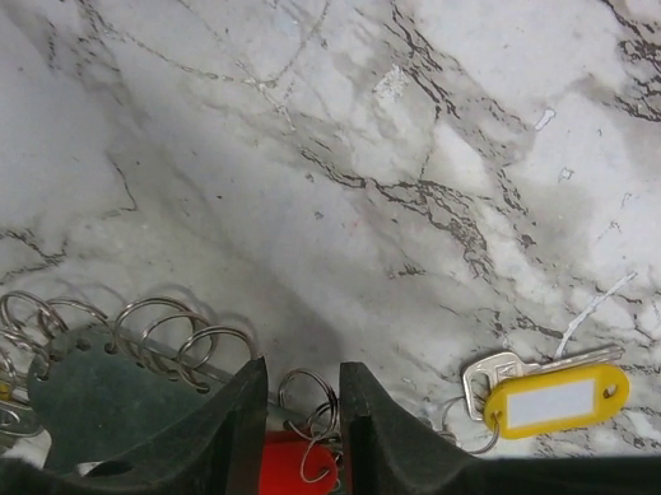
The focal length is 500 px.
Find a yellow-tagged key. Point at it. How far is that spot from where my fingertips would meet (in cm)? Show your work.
Where the fingertips would meet: at (302, 369), depth ≈ 14.9 cm
Yellow-tagged key: at (529, 406), depth ≈ 16.6 cm
Ahead = object depth - fingertip depth = 16.6 - 14.9 = 1.7 cm
Right of the fingertips ≈ 7.4 cm
Down from the fingertips ≈ 1.5 cm
Straight-line distance = √(ahead² + right² + down²) = √(1.7² + 7.4² + 1.5²) = 7.7 cm
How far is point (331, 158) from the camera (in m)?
0.142
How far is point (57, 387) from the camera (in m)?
0.158
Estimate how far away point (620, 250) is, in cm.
15.3
